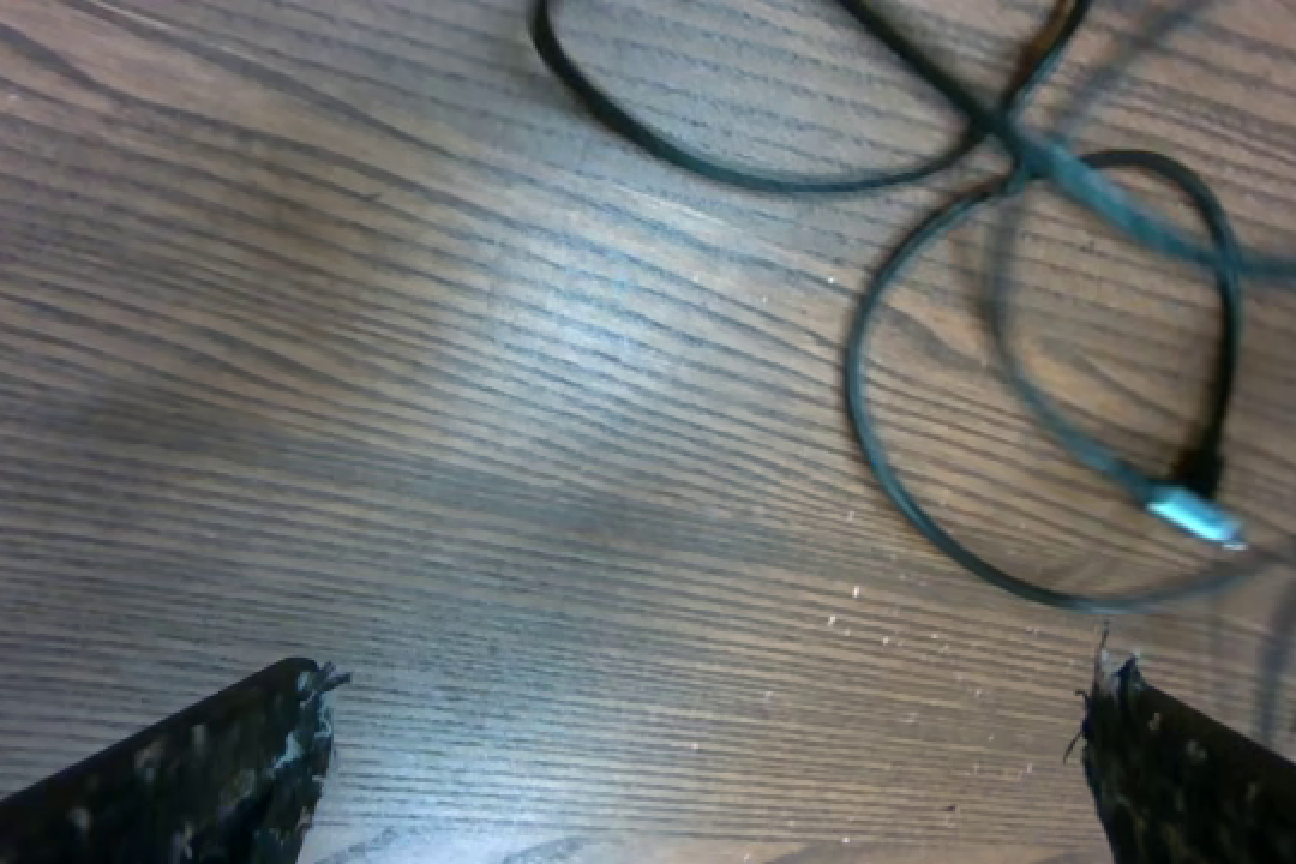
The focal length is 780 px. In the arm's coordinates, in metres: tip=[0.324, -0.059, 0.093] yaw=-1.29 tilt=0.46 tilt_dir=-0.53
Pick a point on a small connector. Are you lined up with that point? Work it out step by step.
Small connector: pixel (1179, 505)
Spot straight below the gripper: (573, 511)
Offset right in the picture ≈ 0.202 m
Offset up in the picture ≈ -0.011 m
Picture right, in the arm's axes = (cos(yaw), sin(yaw)) = (cos(-1.29), sin(-1.29)) = (0.277, -0.961)
Picture up, in the arm's axes = (-sin(yaw), cos(yaw)) = (0.961, 0.277)
Move = offset right * picture right + offset up * picture up = 0.202 * (0.277, -0.961) + (-0.011) * (0.961, 0.277) = (0.045, -0.197) m
Goal = tip + move = (0.324, -0.059) + (0.045, -0.197) = (0.369, -0.256) m
Distance to move = sqrt(0.045^2 + (-0.197)^2) = 0.202 m
Lined up (within 0.02 m)? 0.202 >= 0.02, so no
